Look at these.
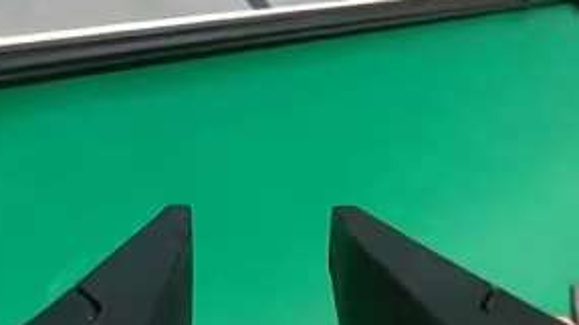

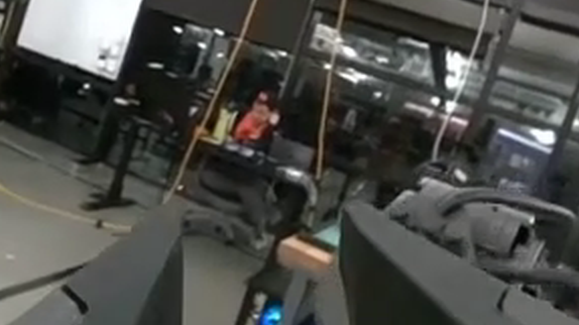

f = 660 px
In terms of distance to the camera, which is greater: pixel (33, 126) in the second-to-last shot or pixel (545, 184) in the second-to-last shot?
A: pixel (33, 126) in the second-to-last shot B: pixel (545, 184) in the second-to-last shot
B
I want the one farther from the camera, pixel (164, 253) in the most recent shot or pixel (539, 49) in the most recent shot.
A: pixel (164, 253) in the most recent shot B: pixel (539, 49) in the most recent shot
B
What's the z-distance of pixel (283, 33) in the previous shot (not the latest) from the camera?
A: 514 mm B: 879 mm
A
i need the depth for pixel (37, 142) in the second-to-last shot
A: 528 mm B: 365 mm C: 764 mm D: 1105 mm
B
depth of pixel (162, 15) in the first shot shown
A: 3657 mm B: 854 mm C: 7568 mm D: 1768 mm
D
